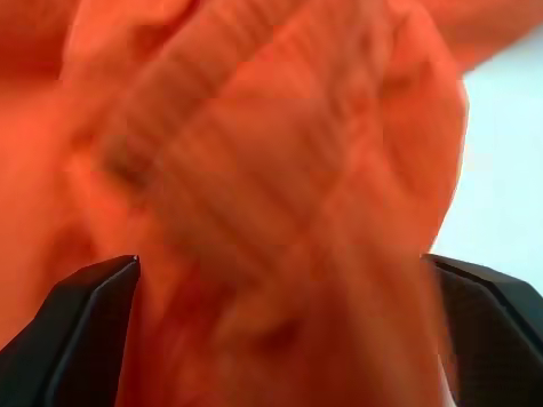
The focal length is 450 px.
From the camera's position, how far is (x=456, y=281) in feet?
0.29

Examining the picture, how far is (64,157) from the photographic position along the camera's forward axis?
10.6 cm

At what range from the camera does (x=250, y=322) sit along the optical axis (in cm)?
8.8

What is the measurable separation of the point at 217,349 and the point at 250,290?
0.01 metres

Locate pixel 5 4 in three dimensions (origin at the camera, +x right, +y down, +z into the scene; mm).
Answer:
(-67, -50, 109)

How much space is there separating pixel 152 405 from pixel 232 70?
0.07 metres

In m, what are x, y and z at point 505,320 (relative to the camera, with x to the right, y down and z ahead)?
(0.037, 0.019, 0.074)

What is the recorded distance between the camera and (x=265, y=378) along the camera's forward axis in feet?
0.28

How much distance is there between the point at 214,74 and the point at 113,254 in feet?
0.14

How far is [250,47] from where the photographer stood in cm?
8.5

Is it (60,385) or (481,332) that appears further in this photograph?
(481,332)

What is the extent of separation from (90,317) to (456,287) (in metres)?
0.07

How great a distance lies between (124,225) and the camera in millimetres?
94

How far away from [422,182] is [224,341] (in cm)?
6.3

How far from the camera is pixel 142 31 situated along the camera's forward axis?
0.321ft

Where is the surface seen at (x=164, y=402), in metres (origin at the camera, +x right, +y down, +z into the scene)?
(-0.022, 0.042, 0.090)

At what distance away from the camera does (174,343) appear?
0.09 meters

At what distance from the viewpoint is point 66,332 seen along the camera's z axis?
64 millimetres

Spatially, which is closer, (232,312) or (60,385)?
(60,385)

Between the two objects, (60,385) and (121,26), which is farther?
(121,26)
